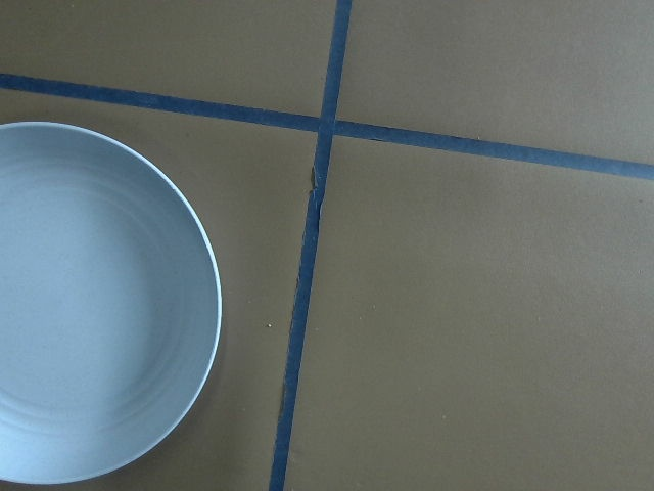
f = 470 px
1. In this picture, how far from the camera is point (x=593, y=178)?
[A] 15.4 centimetres
[B] 33.1 centimetres
[C] 22.6 centimetres
[B] 33.1 centimetres
2. In this picture, how far from the camera is point (x=281, y=363)?
[A] 59.6 centimetres
[B] 33.0 centimetres
[B] 33.0 centimetres
3. In this picture, how far from the camera is point (x=563, y=407)?
[A] 16.5 centimetres
[B] 68.6 centimetres
[C] 33.6 centimetres
[C] 33.6 centimetres
4. In this picture, how far from the camera is point (x=49, y=225)?
[A] 31.6 centimetres
[B] 50.0 centimetres
[C] 79.1 centimetres
[A] 31.6 centimetres
5. In this picture, how far from the camera is point (x=549, y=50)?
[A] 16.9 centimetres
[B] 32.7 centimetres
[B] 32.7 centimetres
6. In this picture, how far from the camera is point (x=400, y=465)?
[A] 33.4 centimetres
[B] 18.1 centimetres
[C] 61.8 centimetres
[D] 114.2 centimetres
[A] 33.4 centimetres
7. Compute the norm of the vector from point (x=49, y=225) to point (x=433, y=405).
[A] 58.7 centimetres
[B] 29.1 centimetres
[C] 14.4 centimetres
[D] 118.4 centimetres
[B] 29.1 centimetres
8. Tell me how far it is between point (x=549, y=50) and point (x=400, y=465).
[A] 48.6 centimetres
[B] 76.6 centimetres
[C] 30.9 centimetres
[D] 120.8 centimetres
[C] 30.9 centimetres
